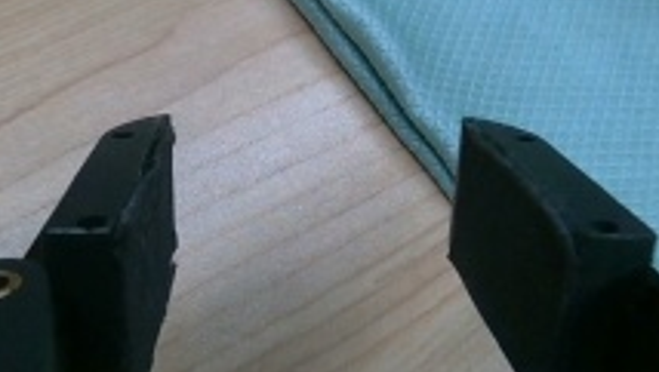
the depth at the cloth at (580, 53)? About 17.0 cm
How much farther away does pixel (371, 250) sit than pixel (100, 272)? About 6.7 cm
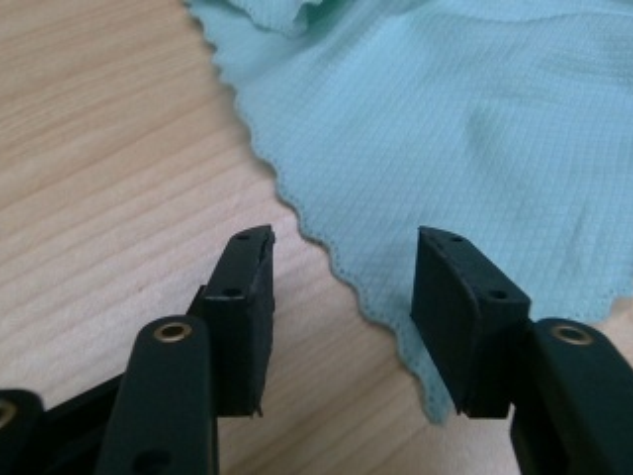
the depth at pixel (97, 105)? About 13.5 cm
